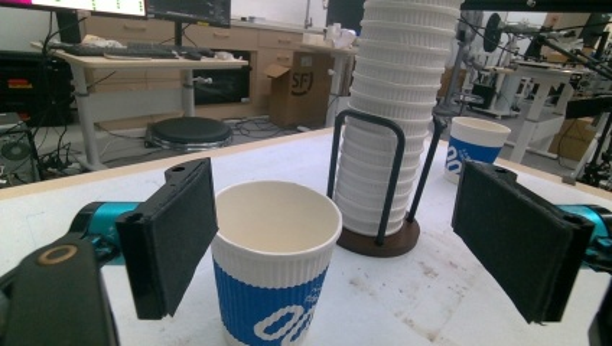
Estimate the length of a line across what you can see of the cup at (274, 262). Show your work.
True size: about 6.0 cm
Edge pixels: (214, 262), (328, 262)
Size in the image = 328 - 214 = 114 px
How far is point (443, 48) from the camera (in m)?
0.249
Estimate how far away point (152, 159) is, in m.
1.892
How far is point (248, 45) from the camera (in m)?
2.763
